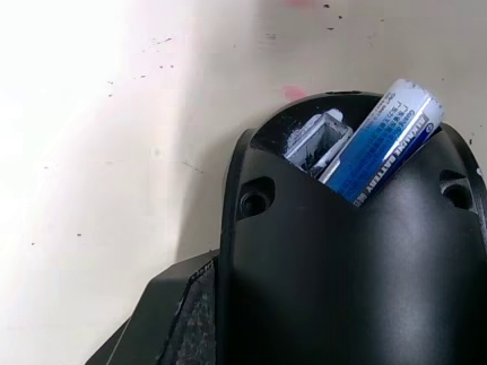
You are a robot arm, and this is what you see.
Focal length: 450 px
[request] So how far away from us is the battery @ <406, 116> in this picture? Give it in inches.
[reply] approx. 3.7 inches
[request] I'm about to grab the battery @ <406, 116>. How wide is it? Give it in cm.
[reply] approx. 1.2 centimetres
